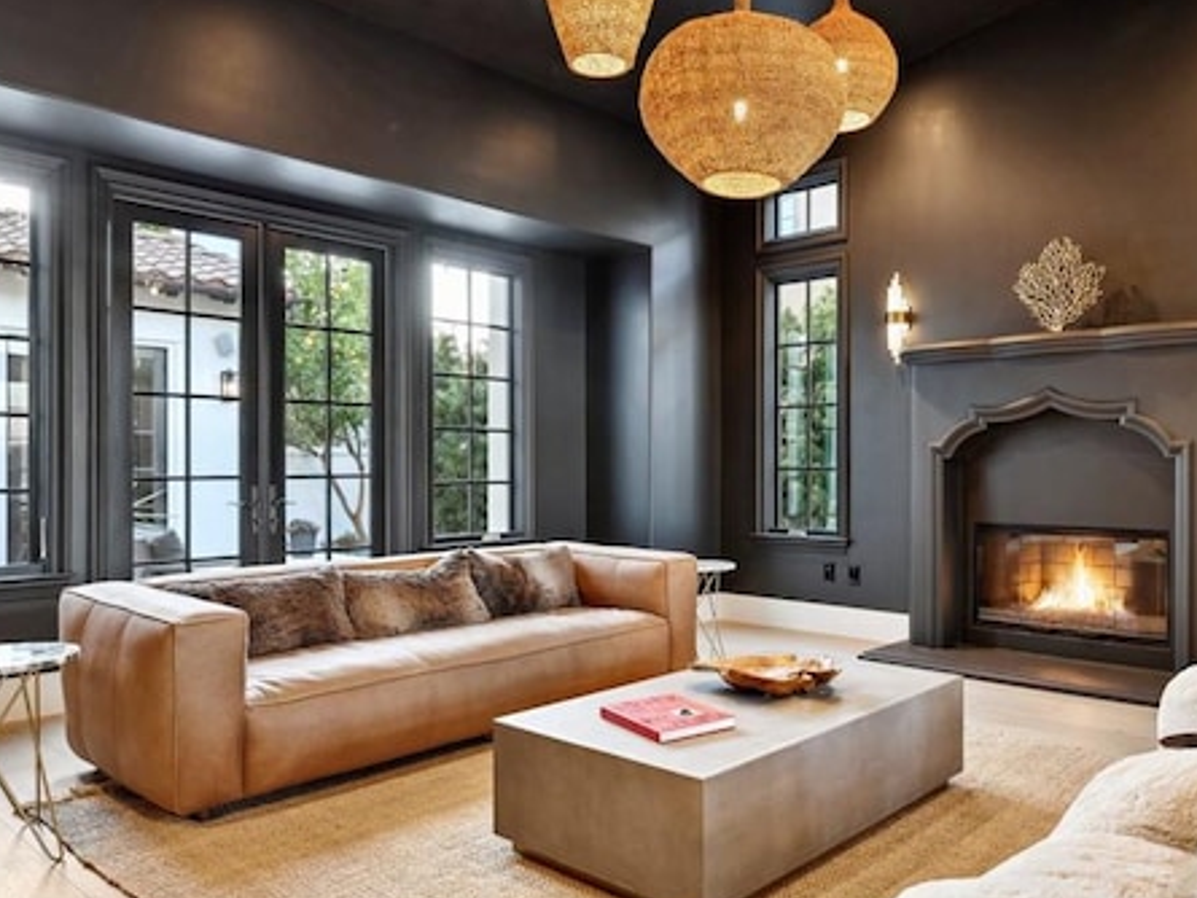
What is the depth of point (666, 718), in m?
2.76
